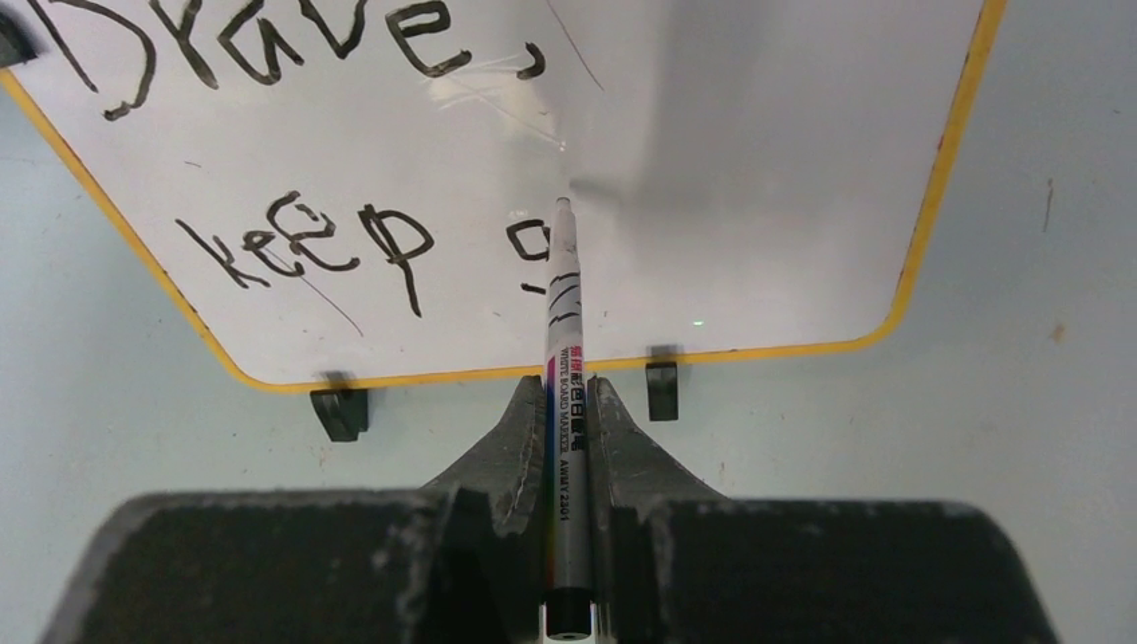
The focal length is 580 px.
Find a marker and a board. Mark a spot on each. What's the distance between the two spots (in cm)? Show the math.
Marker: at (566, 448), depth ≈ 10.7 cm
Board: at (325, 150), depth ≈ 18.7 cm
Offset across the image ≈ 11.3 cm
Depth offset = 18.7 - 10.7 = 8.0 cm
Straight-line distance = √(offset across the image² + depth offset²) = √(11.3² + 8.0²) = 13.8 cm
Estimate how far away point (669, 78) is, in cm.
16.8
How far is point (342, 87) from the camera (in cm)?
17.2
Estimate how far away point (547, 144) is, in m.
0.184
